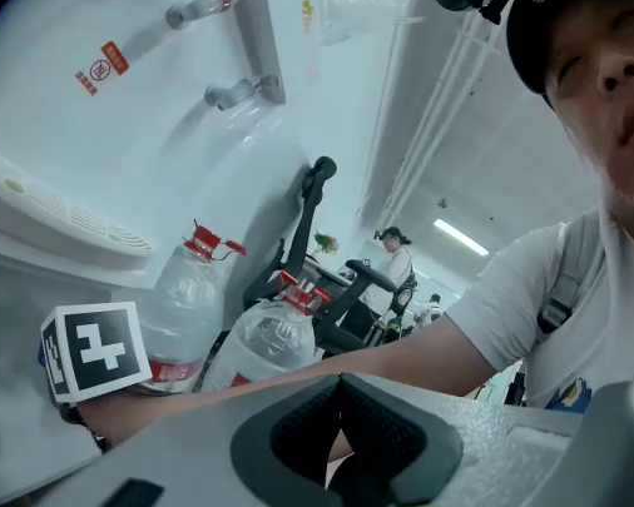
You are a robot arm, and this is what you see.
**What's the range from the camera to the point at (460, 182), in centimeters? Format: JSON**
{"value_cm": 257.7}

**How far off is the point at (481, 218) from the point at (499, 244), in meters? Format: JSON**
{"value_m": 0.861}

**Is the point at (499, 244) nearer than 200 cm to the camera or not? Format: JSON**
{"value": false}

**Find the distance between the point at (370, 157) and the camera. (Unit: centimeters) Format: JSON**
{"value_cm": 210.1}

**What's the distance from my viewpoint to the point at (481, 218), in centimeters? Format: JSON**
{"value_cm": 286.5}

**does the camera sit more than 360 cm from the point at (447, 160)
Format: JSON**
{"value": false}

